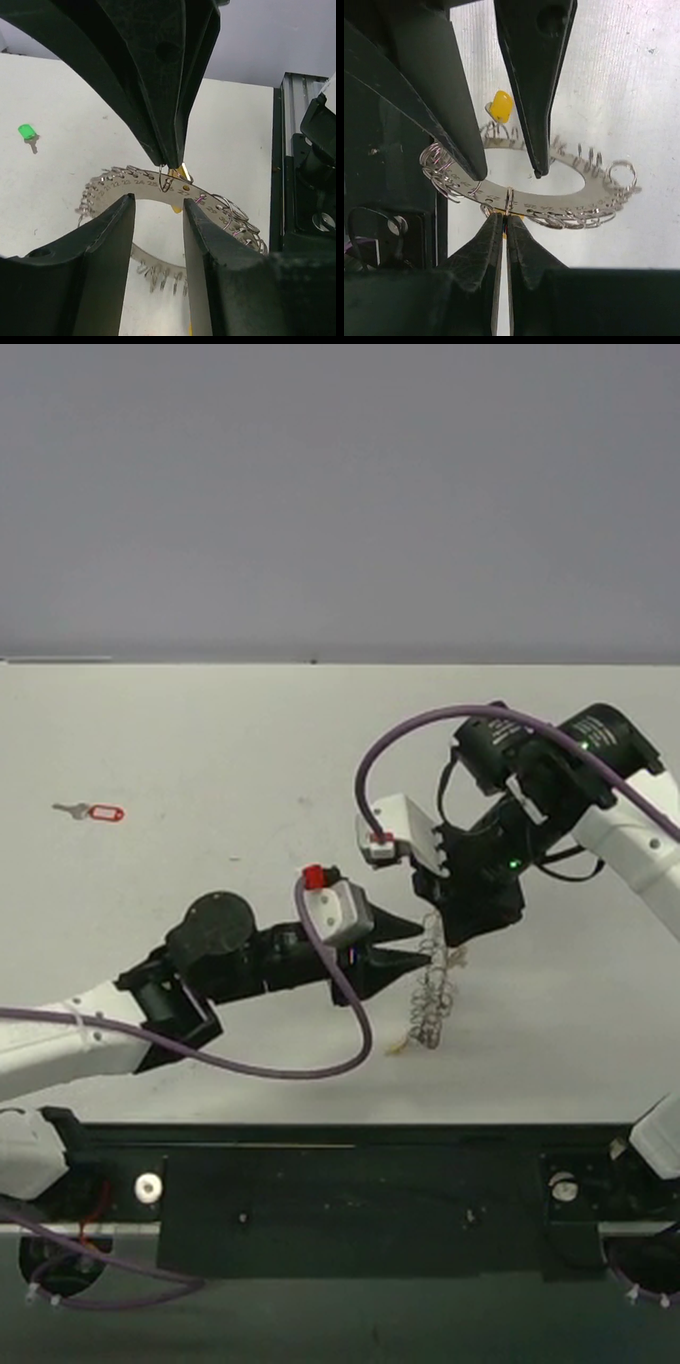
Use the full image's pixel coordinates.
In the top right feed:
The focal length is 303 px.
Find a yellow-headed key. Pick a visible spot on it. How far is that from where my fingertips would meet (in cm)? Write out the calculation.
Where the fingertips would meet: at (504, 221), depth ~ 14.9 cm
Yellow-headed key: at (500, 106), depth ~ 35.6 cm
Ahead = object depth - fingertip depth = 35.6 - 14.9 = 20.7 cm
Right of the fingertips ~ -0.8 cm
Down from the fingertips ~ -10.9 cm
Distance = sqrt(ahead**2 + right**2 + down**2) = sqrt(20.7**2 + (-0.8)**2 + (-10.9)**2) = 23.4 cm
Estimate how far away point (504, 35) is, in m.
0.081
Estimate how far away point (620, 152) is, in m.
0.350
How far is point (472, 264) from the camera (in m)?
0.083
